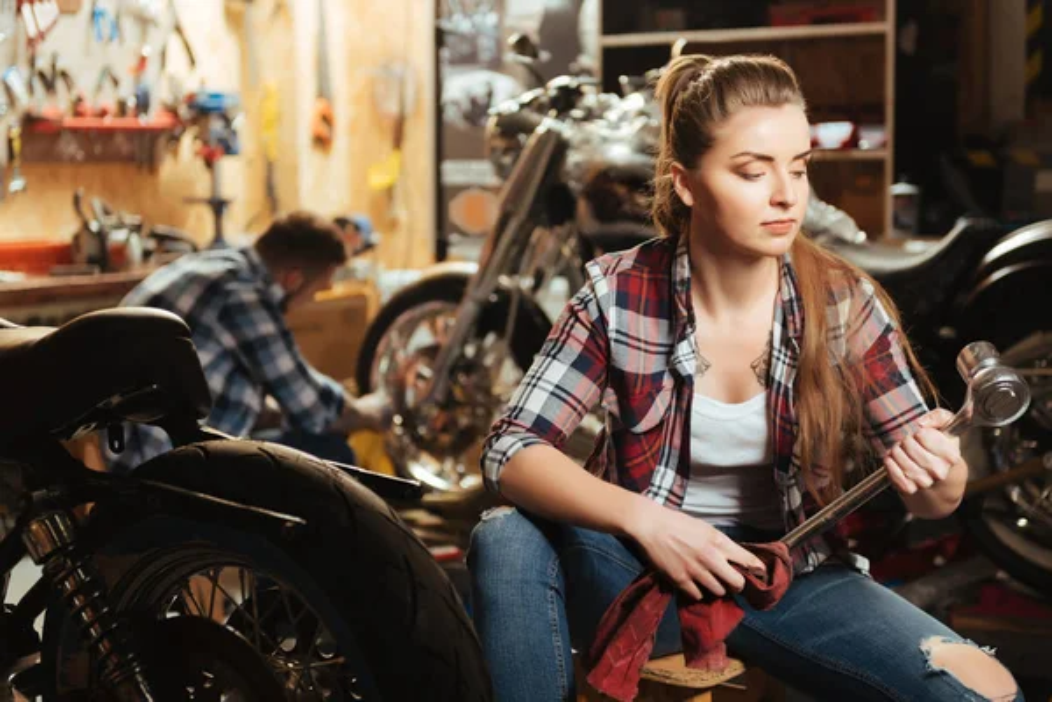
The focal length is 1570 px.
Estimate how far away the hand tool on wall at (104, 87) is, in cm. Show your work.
Opposite edges: (107, 65), (105, 115)
Actual size ≈ 13.2 cm
Apparent size = √((107 − 105)² + (115 − 65)²) = 50 px
Distance = focal length × actual size / apparent size = 1570 × 13.2 / 50 = 414.5 cm
